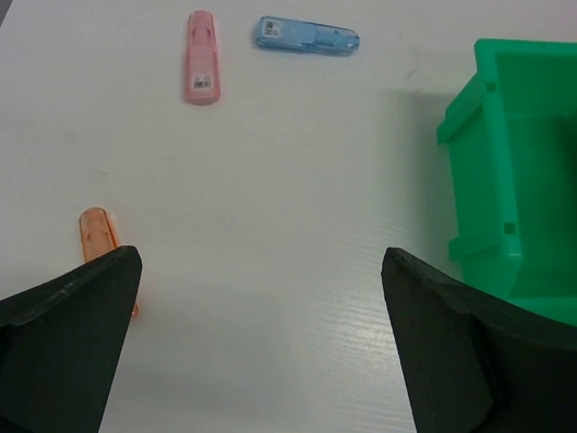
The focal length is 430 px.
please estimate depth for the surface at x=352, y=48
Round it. 14 inches
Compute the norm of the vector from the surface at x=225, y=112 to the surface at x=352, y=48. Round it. 5 inches
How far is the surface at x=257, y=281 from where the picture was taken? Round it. 12 inches
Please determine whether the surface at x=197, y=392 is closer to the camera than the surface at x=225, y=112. Yes
